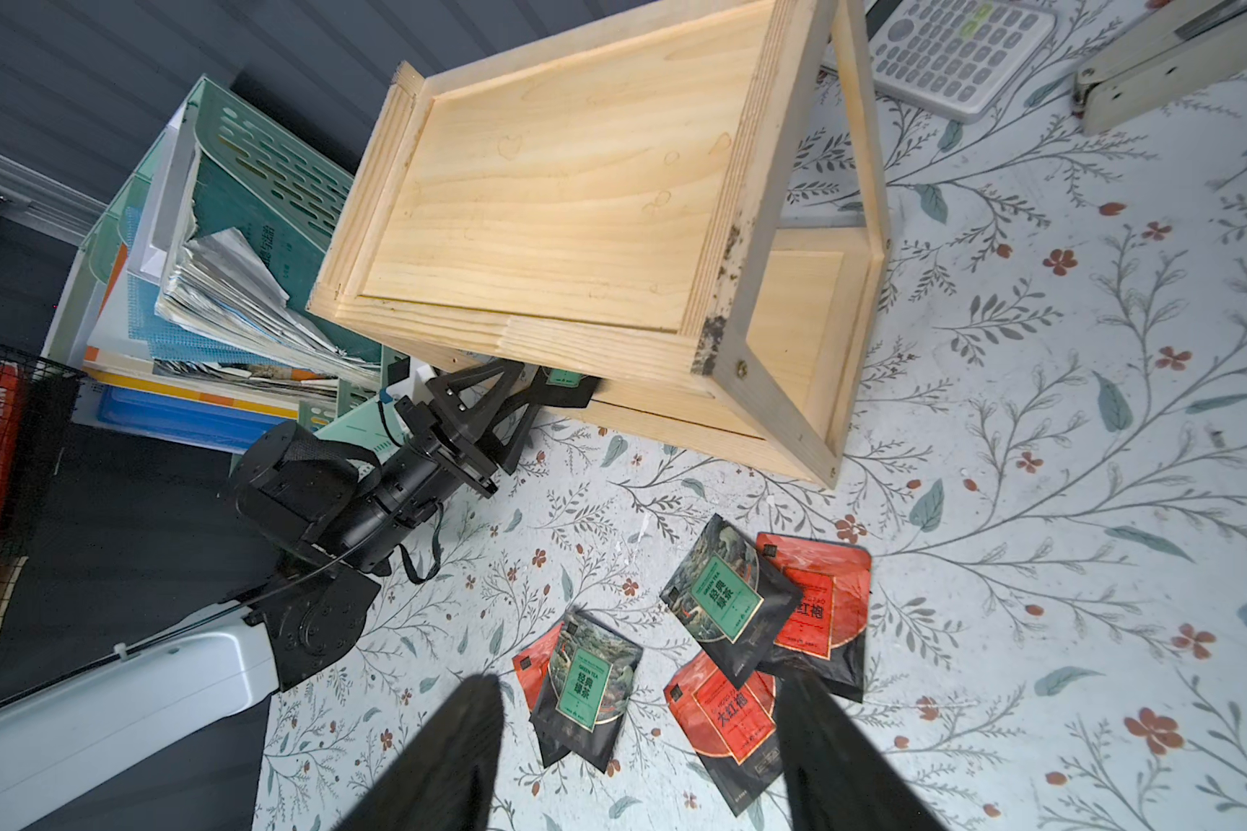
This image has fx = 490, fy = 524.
Operator: More than 4.8 in wide: is that true of the black foil green-label tea bag @ (729, 593)? True or false?
Robot: false
